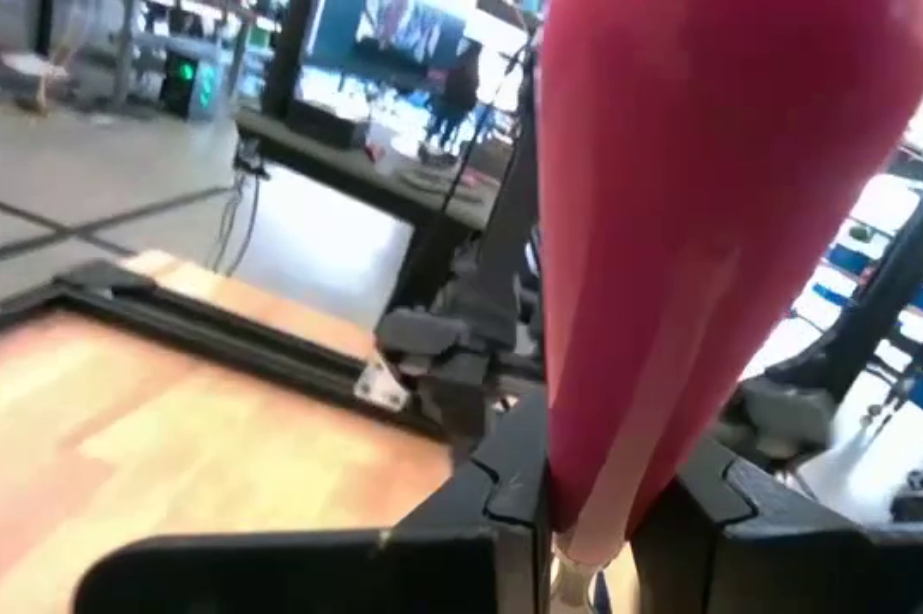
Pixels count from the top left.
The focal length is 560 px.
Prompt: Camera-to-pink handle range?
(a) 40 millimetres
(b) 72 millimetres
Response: a

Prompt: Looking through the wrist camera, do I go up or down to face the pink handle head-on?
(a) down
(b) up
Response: b

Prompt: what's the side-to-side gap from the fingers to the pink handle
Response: Right: 4 millimetres

